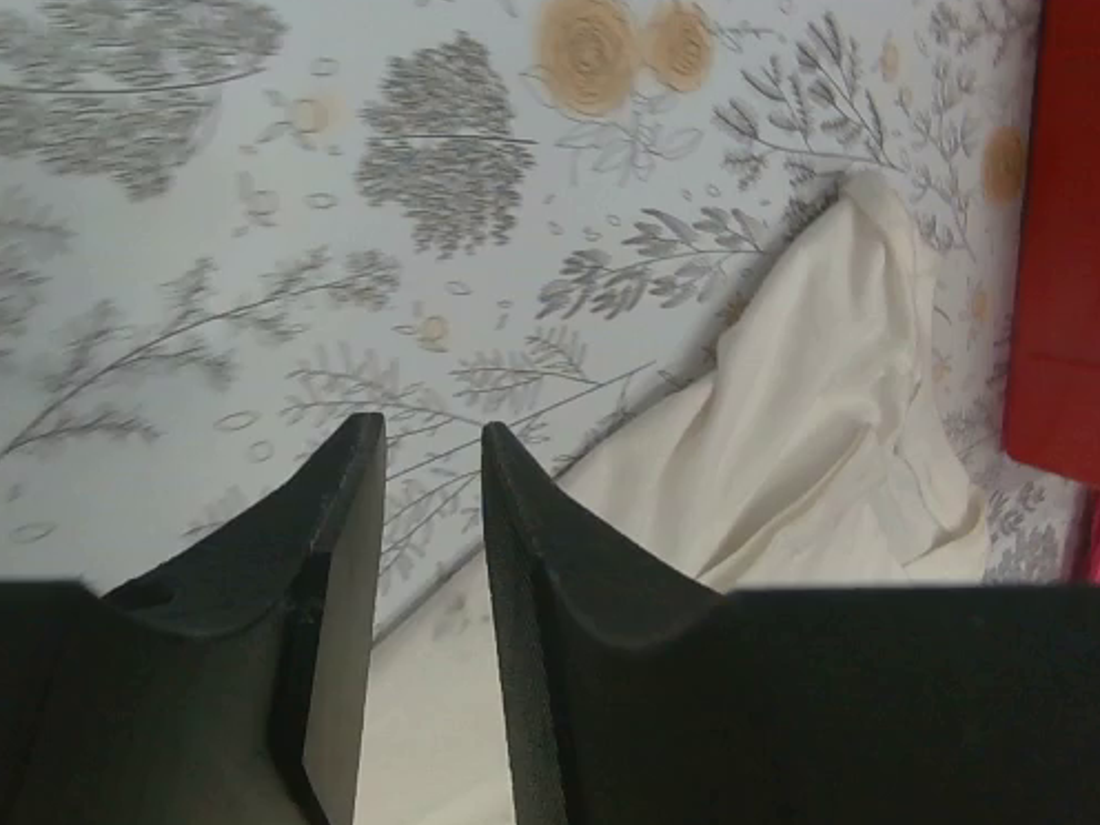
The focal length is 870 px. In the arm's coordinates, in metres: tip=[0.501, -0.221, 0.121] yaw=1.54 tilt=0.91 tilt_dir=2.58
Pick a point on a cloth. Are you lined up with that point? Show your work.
Cloth: at (799, 466)
Where the gripper would land if lowered vertically: (234, 358)
Offset right in the picture ≈ 0.225 m
Offset up in the picture ≈ -0.060 m
Picture right, in the arm's axes = (cos(yaw), sin(yaw)) = (cos(1.54), sin(1.54)) = (0.031, 1.000)
Picture up, in the arm's axes = (-sin(yaw), cos(yaw)) = (-1.000, 0.031)
Move = offset right × picture right + offset up × picture up = 0.225 × (0.031, 1.000) + (-0.060) × (-1.000, 0.031) = (0.067, 0.223) m
Goal = tip + move = (0.501, -0.221) + (0.067, 0.223) = (0.568, 0.002) m
Length of the move = √(0.067² + 0.223²) = 0.233 m
Lined up (within 0.02 m)? 0.233 ≥ 0.02, so no
